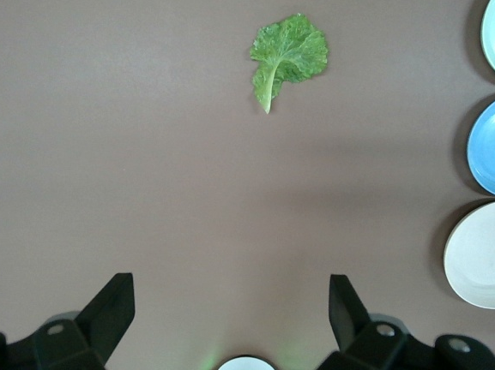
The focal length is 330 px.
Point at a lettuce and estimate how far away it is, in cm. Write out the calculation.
Location: (290, 48)
Opposite edges: (252, 80), (317, 29)
Apparent size = sqrt((317 - 252)**2 + (80 - 29)**2) = 83 px
Real size ~ 13.9 cm
Depth = focal length * real size / apparent size = 330 * 13.9 / 83 = 55.3 cm
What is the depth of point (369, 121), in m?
0.605
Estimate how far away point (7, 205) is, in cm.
64.4
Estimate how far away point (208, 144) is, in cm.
61.7
